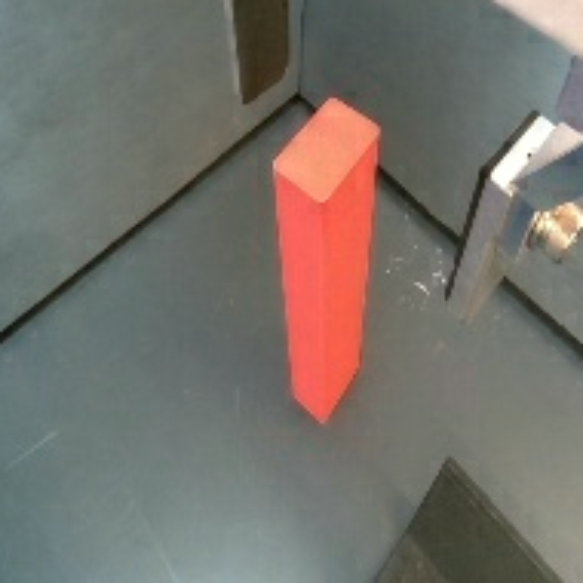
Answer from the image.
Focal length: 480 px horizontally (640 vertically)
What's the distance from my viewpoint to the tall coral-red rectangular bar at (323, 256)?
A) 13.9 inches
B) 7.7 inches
B
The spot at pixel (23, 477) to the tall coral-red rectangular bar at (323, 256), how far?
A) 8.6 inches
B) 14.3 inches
A
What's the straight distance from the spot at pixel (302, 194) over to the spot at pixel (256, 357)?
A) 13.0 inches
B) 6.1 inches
B
